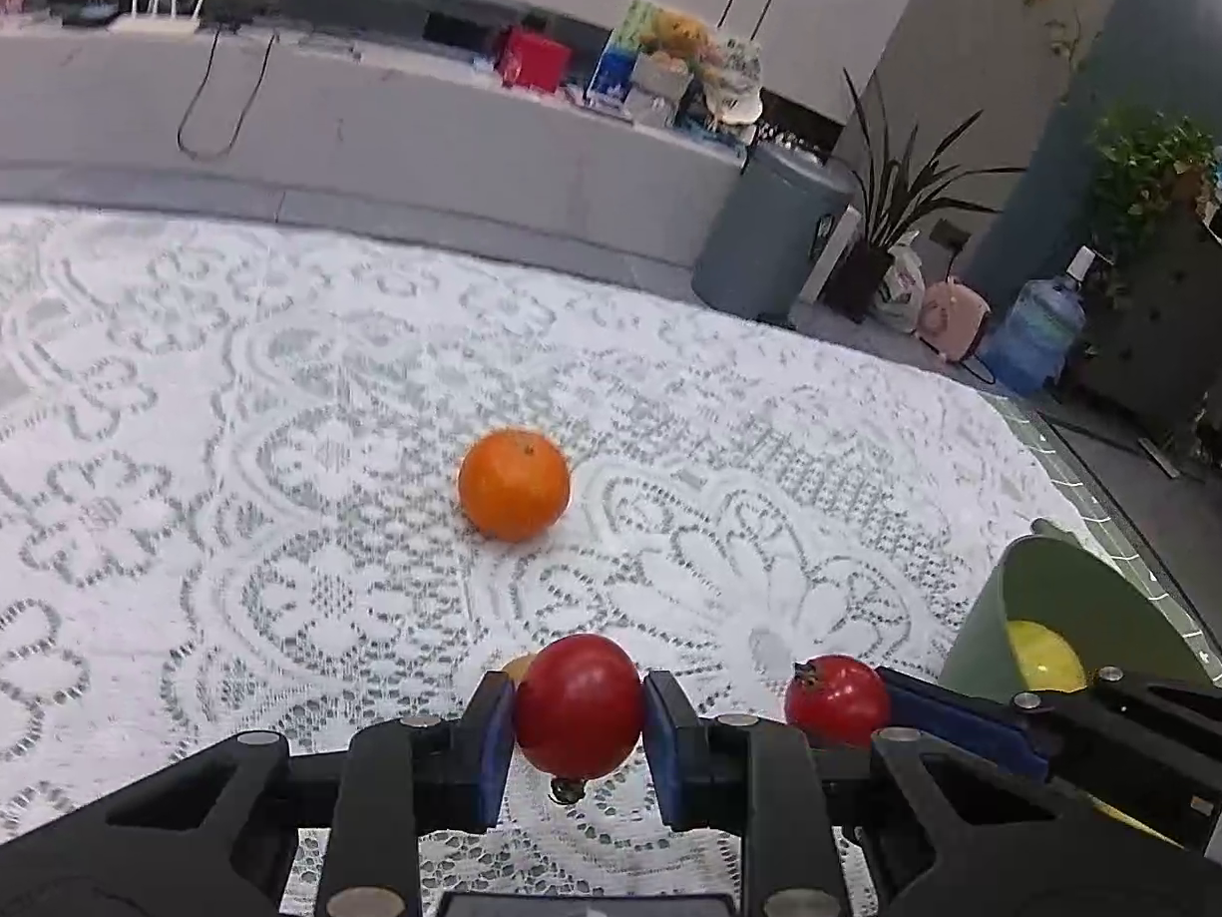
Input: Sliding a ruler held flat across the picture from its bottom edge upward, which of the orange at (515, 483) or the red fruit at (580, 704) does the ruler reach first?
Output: the red fruit
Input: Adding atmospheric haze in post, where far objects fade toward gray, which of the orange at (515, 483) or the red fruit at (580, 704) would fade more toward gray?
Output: the orange
